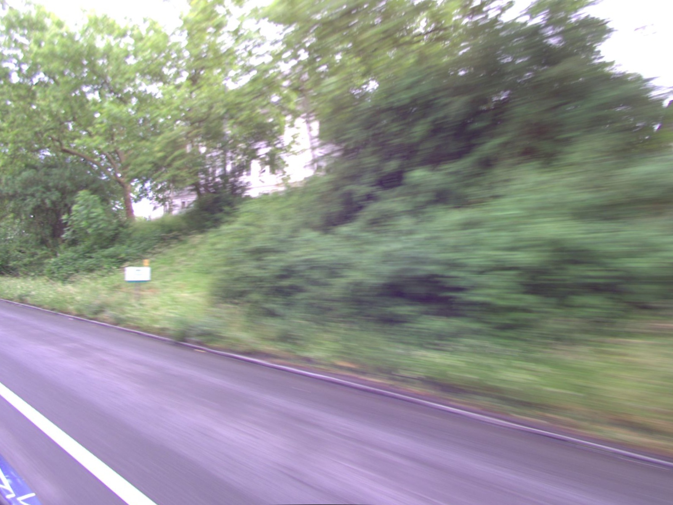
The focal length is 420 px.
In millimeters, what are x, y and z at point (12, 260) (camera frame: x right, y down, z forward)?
(-19419, 447, 24603)

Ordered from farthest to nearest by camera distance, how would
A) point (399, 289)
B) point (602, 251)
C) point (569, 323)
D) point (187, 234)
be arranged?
point (187, 234) > point (399, 289) > point (569, 323) > point (602, 251)

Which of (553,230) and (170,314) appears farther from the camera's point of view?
(170,314)

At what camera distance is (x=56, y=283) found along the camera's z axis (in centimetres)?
1690

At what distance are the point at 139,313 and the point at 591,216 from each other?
32.2 feet

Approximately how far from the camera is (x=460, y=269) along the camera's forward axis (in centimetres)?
562

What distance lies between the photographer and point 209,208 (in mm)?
19320

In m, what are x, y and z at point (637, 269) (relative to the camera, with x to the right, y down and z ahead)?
(3.33, 0.19, 4.74)

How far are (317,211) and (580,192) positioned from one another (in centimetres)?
664

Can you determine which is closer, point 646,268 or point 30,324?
point 646,268

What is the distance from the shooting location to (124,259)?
16.0m

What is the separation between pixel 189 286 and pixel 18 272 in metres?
14.4

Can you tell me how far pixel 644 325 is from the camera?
4.65 metres

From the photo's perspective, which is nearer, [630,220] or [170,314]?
[630,220]

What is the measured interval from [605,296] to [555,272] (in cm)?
58

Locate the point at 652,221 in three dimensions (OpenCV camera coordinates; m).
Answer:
(3.38, -0.33, 4.59)

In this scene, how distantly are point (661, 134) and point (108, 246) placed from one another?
19.8 meters

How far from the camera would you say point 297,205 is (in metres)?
12.7

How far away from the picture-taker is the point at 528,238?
5534 mm

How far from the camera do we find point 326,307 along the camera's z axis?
711cm

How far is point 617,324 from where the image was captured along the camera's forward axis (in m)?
4.88

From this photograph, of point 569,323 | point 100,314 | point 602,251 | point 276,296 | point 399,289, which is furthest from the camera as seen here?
point 100,314

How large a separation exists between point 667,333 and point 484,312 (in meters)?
1.95
